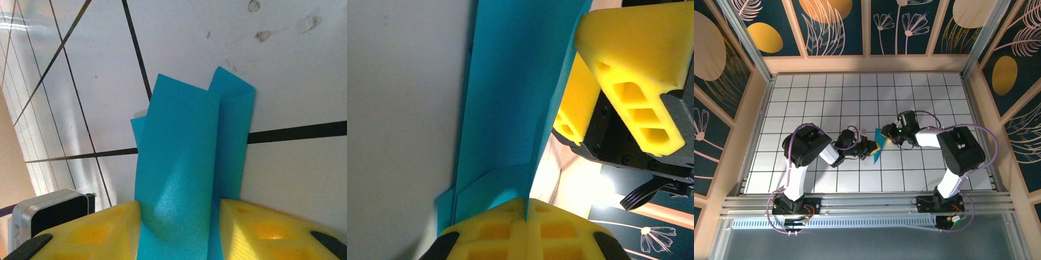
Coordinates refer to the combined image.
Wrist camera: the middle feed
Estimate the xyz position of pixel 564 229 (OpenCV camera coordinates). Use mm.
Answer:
(15, 33, 72)

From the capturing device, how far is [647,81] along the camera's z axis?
0.223ft

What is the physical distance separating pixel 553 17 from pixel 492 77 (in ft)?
0.108

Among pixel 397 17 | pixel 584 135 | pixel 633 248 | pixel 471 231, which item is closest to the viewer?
pixel 397 17

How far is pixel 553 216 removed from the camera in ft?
0.242

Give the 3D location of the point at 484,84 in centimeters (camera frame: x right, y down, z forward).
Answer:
(-1.2, -1.6, 7.3)

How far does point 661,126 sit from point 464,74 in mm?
73

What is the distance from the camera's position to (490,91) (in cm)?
7.6

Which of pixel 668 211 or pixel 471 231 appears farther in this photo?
pixel 668 211

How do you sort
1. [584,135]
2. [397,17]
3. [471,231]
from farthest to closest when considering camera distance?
[584,135] → [471,231] → [397,17]

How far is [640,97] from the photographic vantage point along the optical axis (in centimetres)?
7.7

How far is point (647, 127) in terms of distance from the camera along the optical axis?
0.278ft

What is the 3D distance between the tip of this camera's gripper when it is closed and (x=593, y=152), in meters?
0.069

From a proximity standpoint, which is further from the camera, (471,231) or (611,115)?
(611,115)

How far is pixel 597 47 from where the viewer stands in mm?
74

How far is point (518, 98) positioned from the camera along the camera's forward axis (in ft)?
0.285

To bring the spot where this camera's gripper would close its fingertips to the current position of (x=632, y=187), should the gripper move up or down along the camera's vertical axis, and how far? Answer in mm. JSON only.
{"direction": "down", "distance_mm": 129}

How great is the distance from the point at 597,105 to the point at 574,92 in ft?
0.075

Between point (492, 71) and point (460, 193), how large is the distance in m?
0.045

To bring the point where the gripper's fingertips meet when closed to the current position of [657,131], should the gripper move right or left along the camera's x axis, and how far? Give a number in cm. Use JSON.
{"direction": "right", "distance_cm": 5.5}

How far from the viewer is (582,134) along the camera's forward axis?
5.24 inches

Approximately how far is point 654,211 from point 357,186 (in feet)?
2.389

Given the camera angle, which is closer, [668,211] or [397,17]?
[397,17]

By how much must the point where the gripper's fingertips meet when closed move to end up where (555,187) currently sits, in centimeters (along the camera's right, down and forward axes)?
(9.7, 12.0, 49.1)

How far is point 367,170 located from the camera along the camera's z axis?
42mm

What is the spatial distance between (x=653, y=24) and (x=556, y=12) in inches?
1.31

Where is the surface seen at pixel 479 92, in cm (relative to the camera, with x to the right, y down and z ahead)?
(-1.4, -1.3, 7.2)
